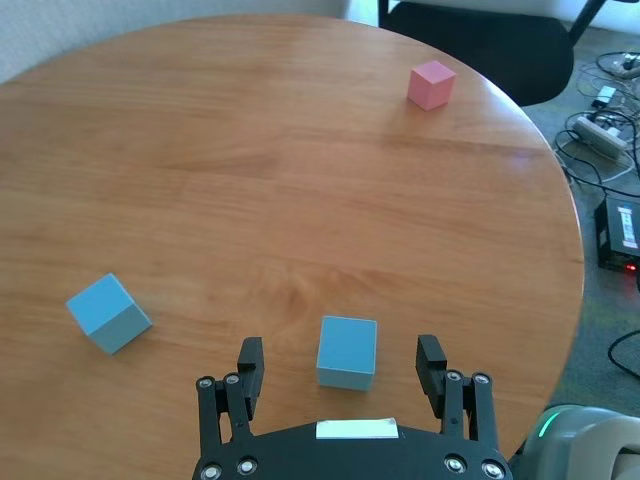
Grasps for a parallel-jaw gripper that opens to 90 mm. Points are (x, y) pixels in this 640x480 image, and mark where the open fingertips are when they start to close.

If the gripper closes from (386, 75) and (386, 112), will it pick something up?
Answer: No

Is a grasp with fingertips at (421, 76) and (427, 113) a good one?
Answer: Yes

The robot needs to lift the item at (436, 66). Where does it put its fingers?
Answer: [[407, 78], [447, 112]]

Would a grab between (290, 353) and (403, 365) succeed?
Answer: Yes

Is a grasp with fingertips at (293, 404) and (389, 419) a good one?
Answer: No

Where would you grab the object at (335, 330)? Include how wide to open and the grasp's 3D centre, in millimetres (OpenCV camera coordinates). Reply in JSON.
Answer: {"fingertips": [[301, 353], [391, 364]], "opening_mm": 53, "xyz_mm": [18, 67, 230]}

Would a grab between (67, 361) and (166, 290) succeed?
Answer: Yes

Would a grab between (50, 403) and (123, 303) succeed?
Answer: No

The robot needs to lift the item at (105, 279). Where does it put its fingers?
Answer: [[78, 348], [152, 294]]

